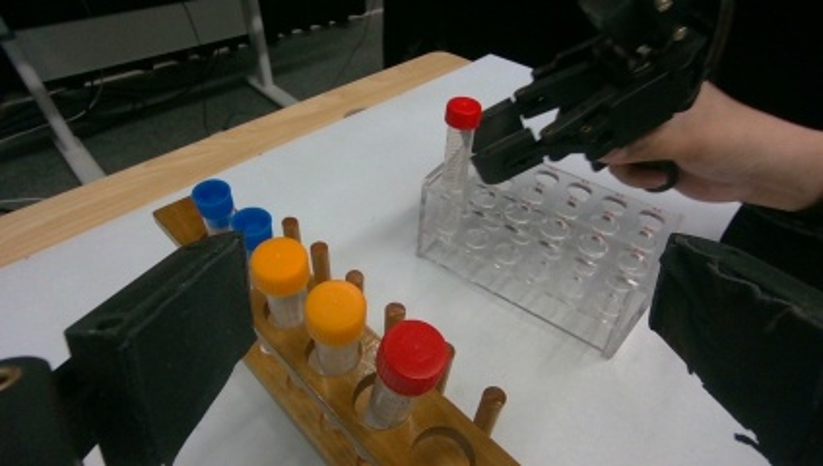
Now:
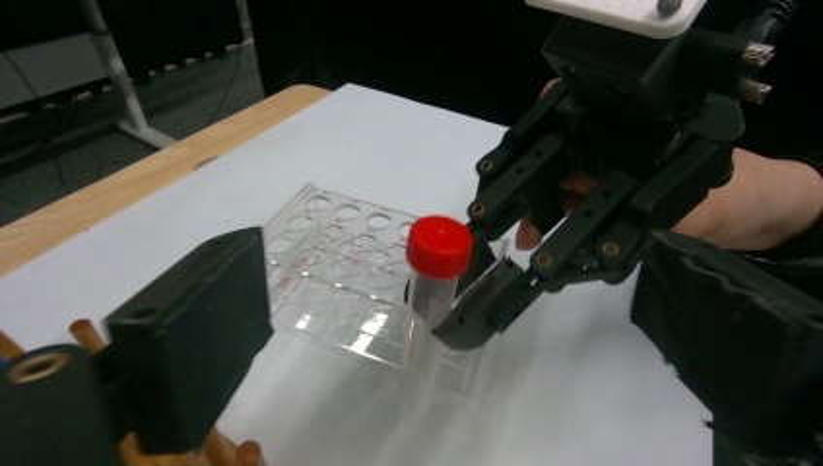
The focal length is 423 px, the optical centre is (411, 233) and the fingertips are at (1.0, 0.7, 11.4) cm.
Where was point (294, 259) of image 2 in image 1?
[465, 203]
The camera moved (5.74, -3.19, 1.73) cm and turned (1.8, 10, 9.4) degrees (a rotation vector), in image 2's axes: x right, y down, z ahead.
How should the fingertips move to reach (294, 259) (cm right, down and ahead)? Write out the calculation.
Match in image 1: (465, 203)
Lens distortion: small
With the camera's turn undone = (465, 203) rotated by (-1.8, -10, -9.4) degrees = (387, 214)
Disparity in x = 387 - 294 = 93 px
Pixels from centre = 387 - 411 = -24 px
Depth = (focal length × move right - pixels from centre × move ahead) / disparity = (423 × 5.74 - (-24) × 1.73) / 93 = (2428.02 - (-41.52)) / 93 = 2469.54 / 93 = 26.6 cm
Right of the camera = (x - centre x) × depth / focal length = (294 - 411) × 26.6 / 423 = -7.4 cm
Down from the camera = (y - centre y) × depth / focal length = (259 - 233) × 26.6 / 423 = 1.6 cm
From the fingertips = (right, down, depth) - fingertips = (-7.4, 1.6, 26.6) - (1.0, 0.7, 11.4) = (-8.4, 0.9, 15.2) cm
If I closed now, would that point be between the fingertips? no
